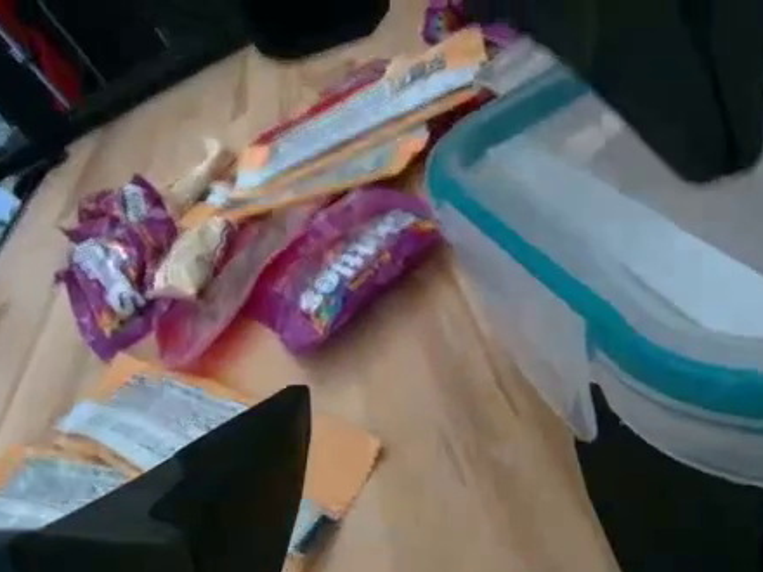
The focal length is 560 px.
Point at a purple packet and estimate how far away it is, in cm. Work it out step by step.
Pixel: (368, 240)
Opposite edges: (265, 323), (415, 197)
Apparent size = √((415 − 265)² + (323 − 197)²) = 196 px
Physical size ≈ 8.3 cm
Distance = focal length × physical size / apparent size = 560 × 8.3 / 196 = 23.7 cm
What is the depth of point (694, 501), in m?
0.071
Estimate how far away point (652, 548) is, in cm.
8.0
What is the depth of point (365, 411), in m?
0.184
